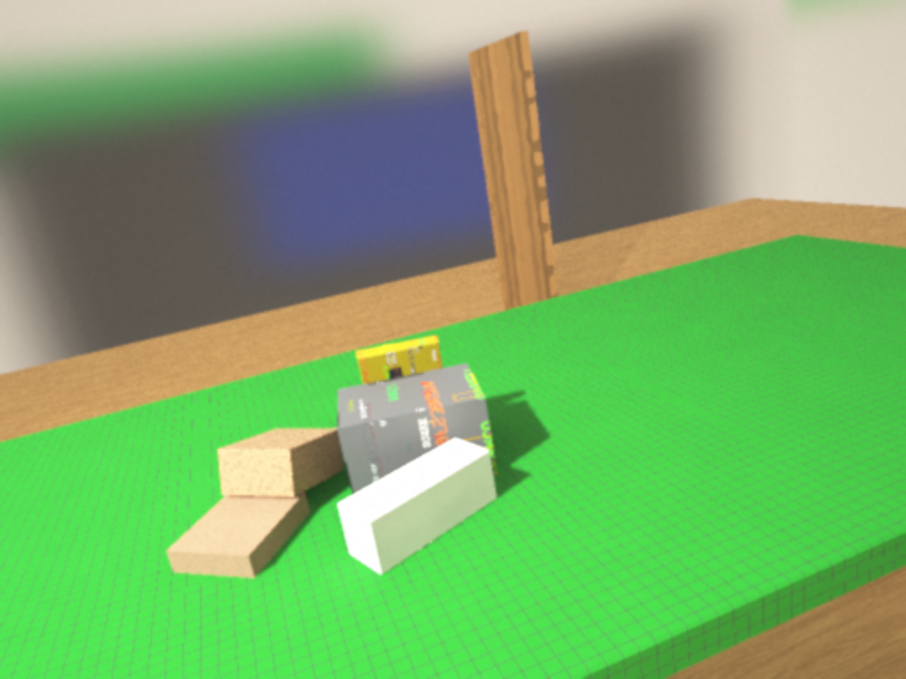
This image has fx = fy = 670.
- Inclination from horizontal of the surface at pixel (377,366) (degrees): 72
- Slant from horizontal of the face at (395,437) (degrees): 90
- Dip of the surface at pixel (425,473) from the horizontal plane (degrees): 0
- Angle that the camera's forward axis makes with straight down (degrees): 72
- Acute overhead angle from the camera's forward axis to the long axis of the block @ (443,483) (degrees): 51
